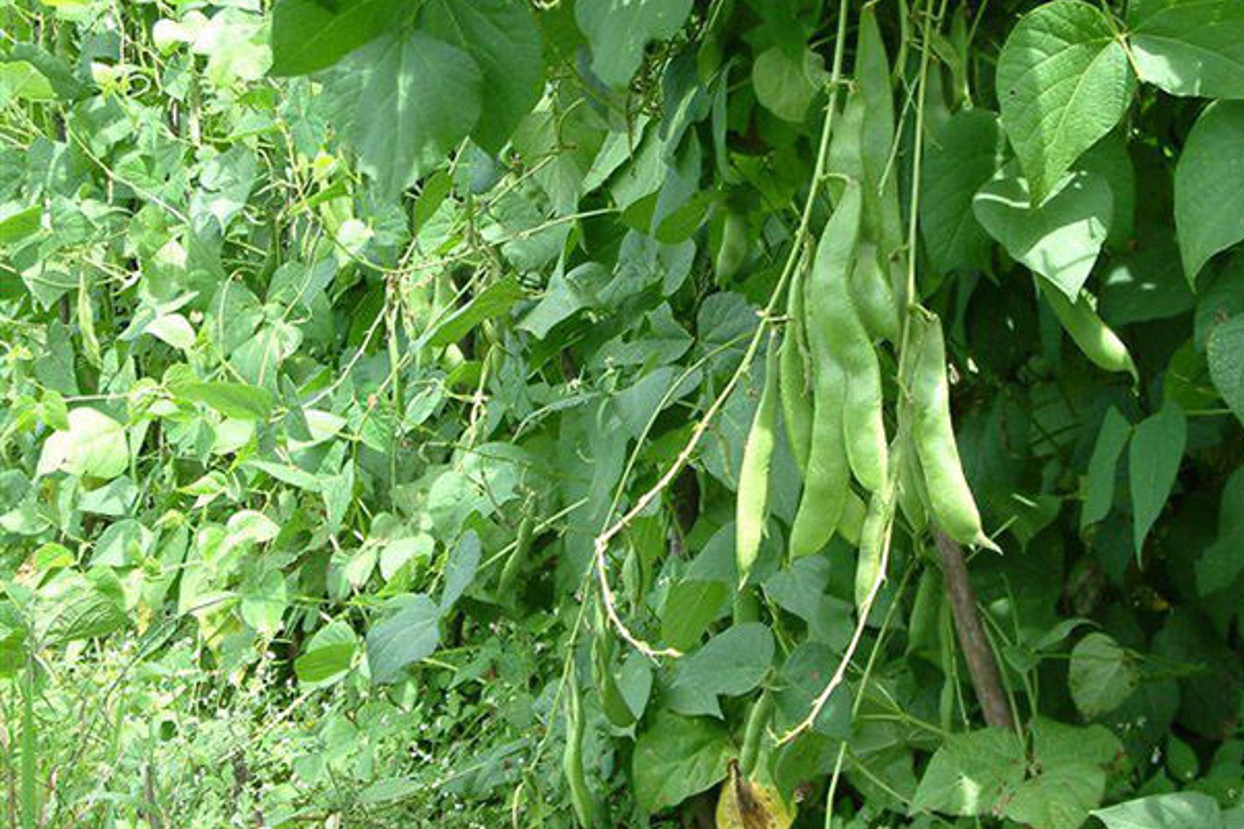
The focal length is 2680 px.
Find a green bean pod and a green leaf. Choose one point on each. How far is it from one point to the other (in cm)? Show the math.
Green bean pod: pixel (850, 342), depth ≈ 110.4 cm
Green leaf: pixel (1061, 87), depth ≈ 110.8 cm
Gap in the image plane ≈ 13.7 cm
Depth gap = 110.8 - 110.4 = 0.4 cm
Straight-line distance = sqrt(gap in the image plane^2 + depth gap^2) = sqrt(13.7^2 + 0.4^2) = 13.7 cm
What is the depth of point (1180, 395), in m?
1.262
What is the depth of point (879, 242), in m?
1.140
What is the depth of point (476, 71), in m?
1.161
